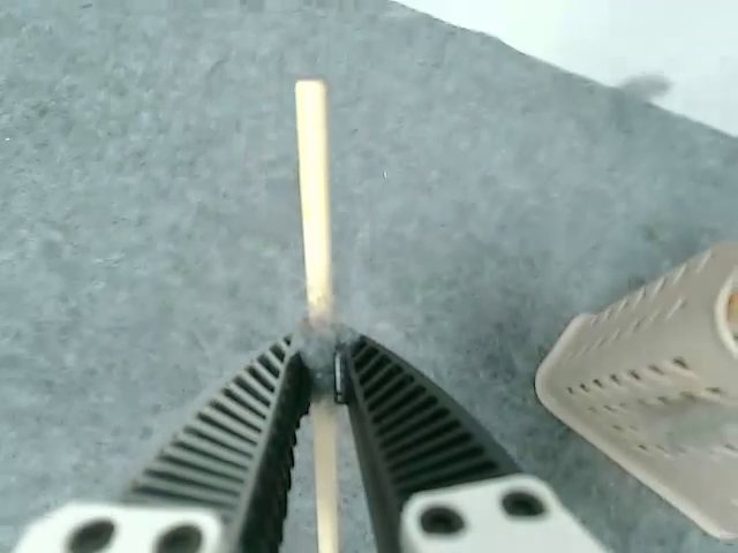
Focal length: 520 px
the surface at (644, 25) depth value:
0.348 meters.
the surface at (465, 69) depth from viewpoint:
0.392 meters.
camera range to the surface at (569, 281):
0.337 meters.
